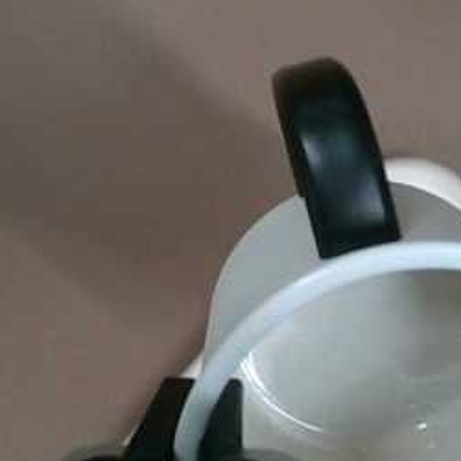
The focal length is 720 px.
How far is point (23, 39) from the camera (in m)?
0.320
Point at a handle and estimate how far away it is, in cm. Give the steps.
Location: (334, 157)
Edge pixels: (310, 61), (360, 249)
Size in the image = sqrt((360 - 310)^2 + (249 - 61)^2) = 195 px
Real size ≈ 3.6 cm
Distance = focal length * real size / size in the image = 720 * 3.6 / 195 = 13.3 cm
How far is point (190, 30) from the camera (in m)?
0.316
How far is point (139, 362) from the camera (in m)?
0.327
